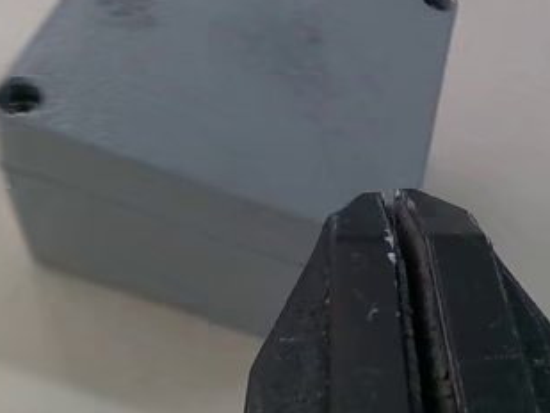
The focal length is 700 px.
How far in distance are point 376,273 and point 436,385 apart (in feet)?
0.042

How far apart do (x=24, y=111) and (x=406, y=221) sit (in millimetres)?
64

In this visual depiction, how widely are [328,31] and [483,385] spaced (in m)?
0.084

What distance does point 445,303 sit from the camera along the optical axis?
0.066 meters

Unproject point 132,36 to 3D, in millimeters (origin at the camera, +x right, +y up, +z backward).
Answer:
(-24, 29, -118)

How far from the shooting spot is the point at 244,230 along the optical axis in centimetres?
11.2

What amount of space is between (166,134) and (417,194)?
4.0 centimetres

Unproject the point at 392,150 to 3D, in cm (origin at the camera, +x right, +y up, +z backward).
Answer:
(1.9, 0.9, -11.4)

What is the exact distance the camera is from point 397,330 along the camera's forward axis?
0.063m

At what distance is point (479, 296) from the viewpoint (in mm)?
67

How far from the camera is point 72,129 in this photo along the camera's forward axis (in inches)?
4.16

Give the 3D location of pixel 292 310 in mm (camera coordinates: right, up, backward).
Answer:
(2, -10, -70)

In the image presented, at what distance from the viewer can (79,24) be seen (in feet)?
0.383

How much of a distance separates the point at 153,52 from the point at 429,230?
62 mm

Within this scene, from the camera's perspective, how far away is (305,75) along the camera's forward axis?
120mm

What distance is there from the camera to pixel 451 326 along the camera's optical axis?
0.063 meters

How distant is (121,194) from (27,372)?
0.041 meters

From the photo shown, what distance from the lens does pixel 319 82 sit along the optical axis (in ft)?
0.394
